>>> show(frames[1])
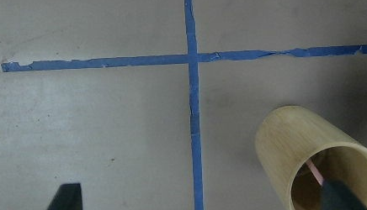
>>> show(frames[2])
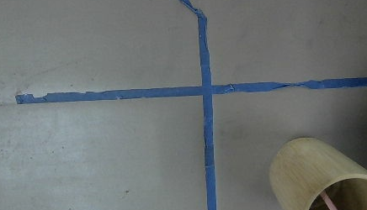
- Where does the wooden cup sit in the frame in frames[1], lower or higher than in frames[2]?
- Higher
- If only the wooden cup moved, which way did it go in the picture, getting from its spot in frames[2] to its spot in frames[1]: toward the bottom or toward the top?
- Toward the top
